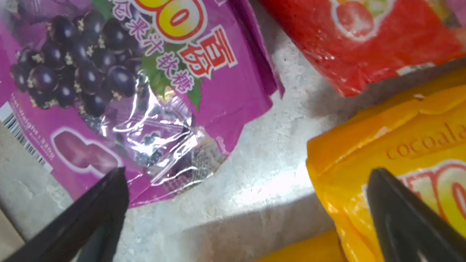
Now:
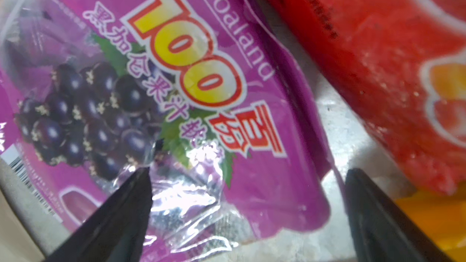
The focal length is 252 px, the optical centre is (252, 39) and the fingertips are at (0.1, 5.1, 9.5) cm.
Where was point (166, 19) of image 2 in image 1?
out of view
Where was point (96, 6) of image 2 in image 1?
out of view
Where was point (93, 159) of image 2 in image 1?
[83, 99]
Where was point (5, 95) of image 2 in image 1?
[2, 54]
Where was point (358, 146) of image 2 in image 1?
[311, 89]
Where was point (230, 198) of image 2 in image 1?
[199, 121]
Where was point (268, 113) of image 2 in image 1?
[223, 34]
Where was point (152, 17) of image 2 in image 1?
out of view
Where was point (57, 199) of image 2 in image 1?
[49, 143]
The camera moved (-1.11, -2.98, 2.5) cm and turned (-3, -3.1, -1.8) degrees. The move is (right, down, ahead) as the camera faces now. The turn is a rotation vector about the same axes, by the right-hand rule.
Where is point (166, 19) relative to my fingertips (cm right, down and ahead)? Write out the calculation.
Match in image 1: out of view, so can't triangulate
Depth by eye ≈ 8.2 cm
Right of the camera = (x − centre x) × depth / focal length = (166 − 252) × 8.2 / 252 = -2.8 cm
Down from the camera = (y − centre y) × depth / focal length = (19 − 39) × 8.2 / 252 = -0.7 cm
From the fingertips = (right, down, depth) − fingertips = (-2.8, -0.7, 8.2) − (0.1, 5.1, 9.5) = (-2.9, -5.8, -1.3) cm
Between the fingers? no
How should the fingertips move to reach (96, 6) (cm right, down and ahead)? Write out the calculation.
Match in image 1: out of view, so can't triangulate
Depth by eye ≈ 8.7 cm
Right of the camera = (x − centre x) × depth / focal length = (96 − 252) × 8.7 / 252 = -5.4 cm
Down from the camera = (y − centre y) × depth / focal length = (6 − 39) × 8.7 / 252 = -1.1 cm
From the fingertips = (right, down, depth) − fingertips = (-5.4, -1.1, 8.7) − (0.1, 5.1, 9.5) = (-5.5, -6.2, -0.8) cm
Between the fingers? no
